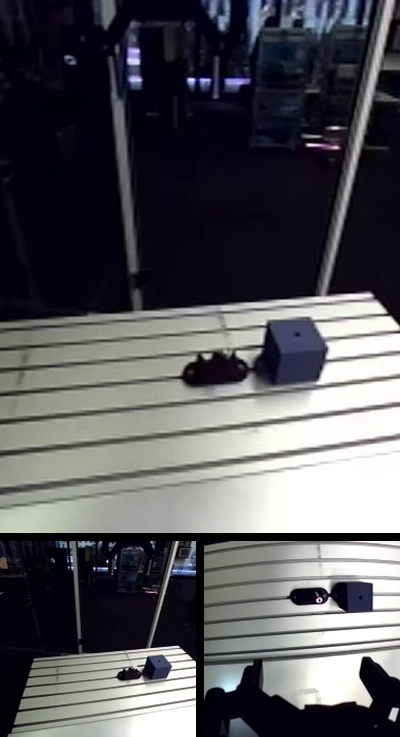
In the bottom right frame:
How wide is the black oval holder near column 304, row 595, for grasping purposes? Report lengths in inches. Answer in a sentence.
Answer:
A gripper closing on the black oval holder near column 304, row 595 needs an opening of about 1.8 in.
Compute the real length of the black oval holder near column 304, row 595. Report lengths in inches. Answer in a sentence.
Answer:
The maximum extent of the black oval holder near column 304, row 595 is roughly 4.6 in.
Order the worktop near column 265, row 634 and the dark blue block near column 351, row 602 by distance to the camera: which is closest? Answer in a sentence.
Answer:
Between the dark blue block near column 351, row 602 and the worktop near column 265, row 634, the nearer to the camera turns out to be the dark blue block.
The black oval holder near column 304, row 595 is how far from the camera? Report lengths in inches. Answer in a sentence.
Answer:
The z-distance from the camera to the black oval holder near column 304, row 595 is 20.9 in.
